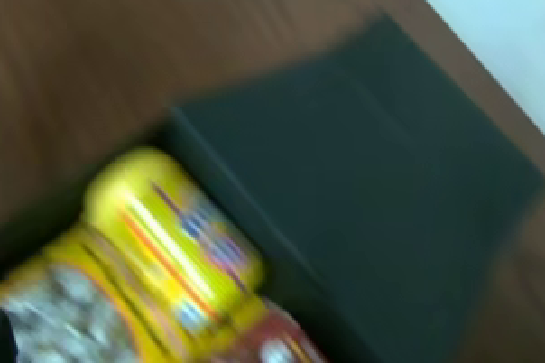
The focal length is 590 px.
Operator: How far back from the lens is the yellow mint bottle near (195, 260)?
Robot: 297 mm
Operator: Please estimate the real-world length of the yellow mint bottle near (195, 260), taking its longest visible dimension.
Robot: 98 mm
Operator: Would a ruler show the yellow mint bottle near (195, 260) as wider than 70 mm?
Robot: no
